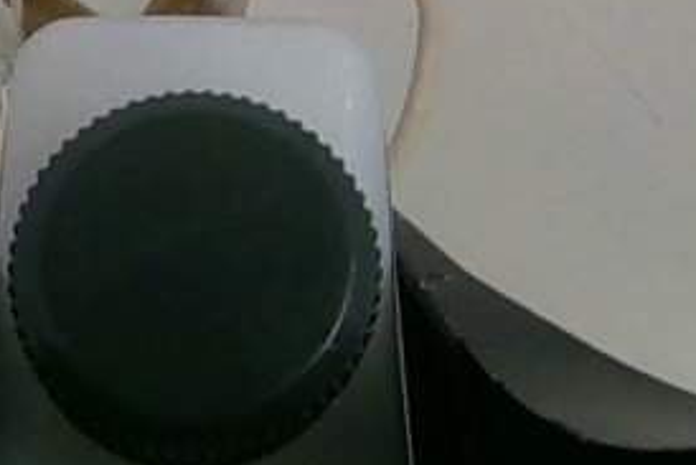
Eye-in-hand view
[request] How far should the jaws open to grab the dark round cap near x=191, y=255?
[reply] approximately 3.5 centimetres
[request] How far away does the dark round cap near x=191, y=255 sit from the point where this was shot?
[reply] approximately 9.2 centimetres
